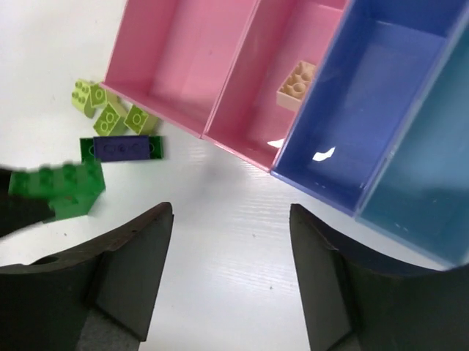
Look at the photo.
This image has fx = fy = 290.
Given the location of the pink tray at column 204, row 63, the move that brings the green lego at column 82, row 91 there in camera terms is 18.2 cm to the right, 1.5 cm up and 6.2 cm back.
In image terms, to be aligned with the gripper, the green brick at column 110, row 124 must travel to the right.
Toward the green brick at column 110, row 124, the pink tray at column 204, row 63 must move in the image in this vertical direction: down.
